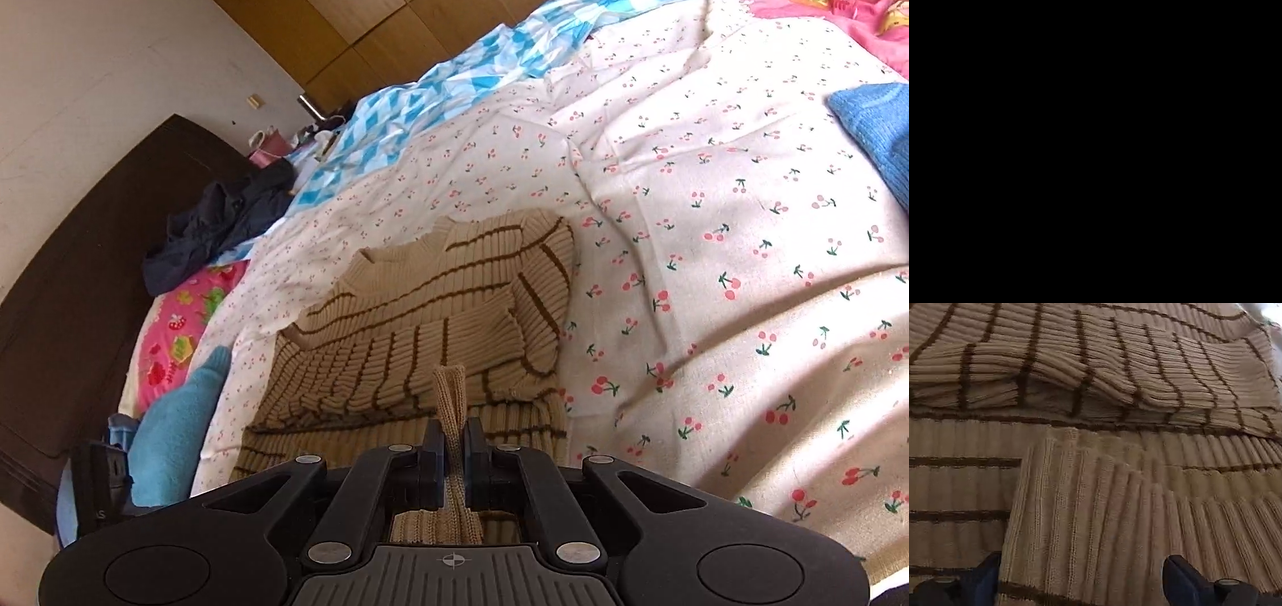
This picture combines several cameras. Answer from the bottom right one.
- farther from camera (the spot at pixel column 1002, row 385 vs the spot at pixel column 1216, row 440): The spot at pixel column 1216, row 440
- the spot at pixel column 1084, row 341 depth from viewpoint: 21.9 cm
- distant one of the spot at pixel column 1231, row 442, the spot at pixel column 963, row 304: The spot at pixel column 1231, row 442
